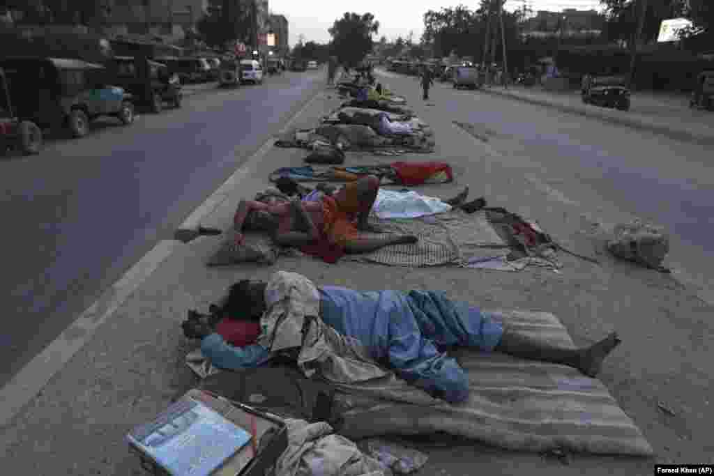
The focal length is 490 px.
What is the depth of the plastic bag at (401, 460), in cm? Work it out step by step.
Endpoints: (367, 447), (426, 461)
Physical span ≈ 30.8 cm
Span in the image = √((426 − 367)² + (461 − 447)²) = 61 px
Depth = focal length × physical span / span in the image = 490 × 30.8 / 61 = 247.4 cm
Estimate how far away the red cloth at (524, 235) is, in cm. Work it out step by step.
Endpoints: (515, 222), (535, 245)
Physical span ≈ 33.7 cm
Span in the image = √((535 − 515)² + (245 − 222)²) = 30 px
Depth = focal length × physical span / span in the image = 490 × 33.7 / 30 = 550.4 cm
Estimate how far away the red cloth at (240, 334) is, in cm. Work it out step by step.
Endpoints: (215, 328), (259, 334)
Physical span ≈ 27.5 cm
Span in the image = √((259 − 215)² + (334 − 328)²) = 44 px
Depth = focal length × physical span / span in the image = 490 × 27.5 / 44 = 306.2 cm
